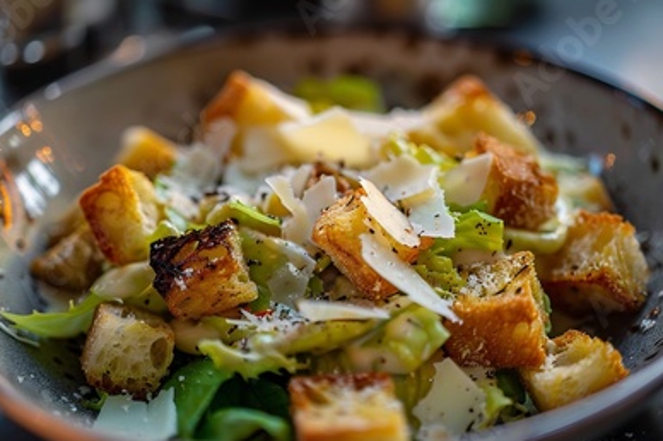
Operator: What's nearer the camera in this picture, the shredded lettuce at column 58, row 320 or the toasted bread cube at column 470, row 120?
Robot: Should be the shredded lettuce.
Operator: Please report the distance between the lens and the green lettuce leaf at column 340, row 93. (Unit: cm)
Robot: The depth is 52.8 cm.
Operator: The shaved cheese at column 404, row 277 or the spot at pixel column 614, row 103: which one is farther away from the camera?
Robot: The spot at pixel column 614, row 103 sits farther back.
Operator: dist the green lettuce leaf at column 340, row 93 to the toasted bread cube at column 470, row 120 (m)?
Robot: I'd say 0.068 m.
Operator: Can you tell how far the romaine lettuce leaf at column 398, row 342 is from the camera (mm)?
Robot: It's about 373 mm away.
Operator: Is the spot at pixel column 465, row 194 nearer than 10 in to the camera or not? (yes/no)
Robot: no
